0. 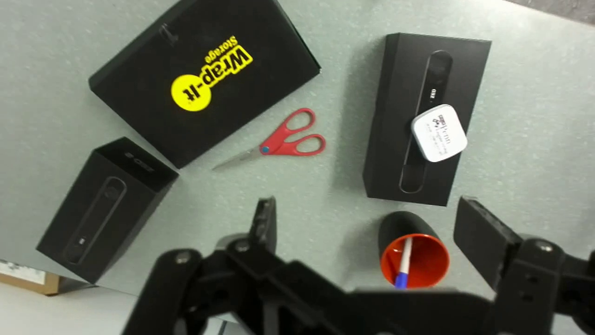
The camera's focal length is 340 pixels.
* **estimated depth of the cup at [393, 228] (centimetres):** 48.2
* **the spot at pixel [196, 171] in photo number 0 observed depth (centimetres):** 53.7
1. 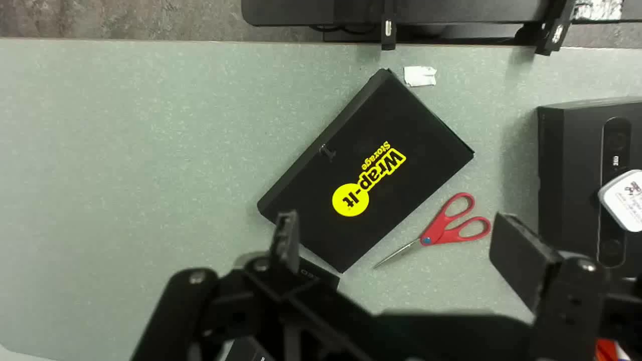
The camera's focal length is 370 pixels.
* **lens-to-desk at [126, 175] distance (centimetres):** 62.1
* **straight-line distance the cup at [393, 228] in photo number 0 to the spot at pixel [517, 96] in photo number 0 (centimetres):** 24.2
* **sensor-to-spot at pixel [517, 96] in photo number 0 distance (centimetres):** 45.7
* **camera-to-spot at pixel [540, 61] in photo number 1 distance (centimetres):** 46.0
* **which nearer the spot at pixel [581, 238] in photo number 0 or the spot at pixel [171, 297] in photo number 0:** spot at pixel [171, 297] in photo number 0
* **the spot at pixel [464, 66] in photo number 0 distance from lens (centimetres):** 38.4
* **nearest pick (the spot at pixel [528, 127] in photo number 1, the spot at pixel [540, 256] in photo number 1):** spot at pixel [540, 256] in photo number 1
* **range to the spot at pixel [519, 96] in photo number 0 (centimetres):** 45.6
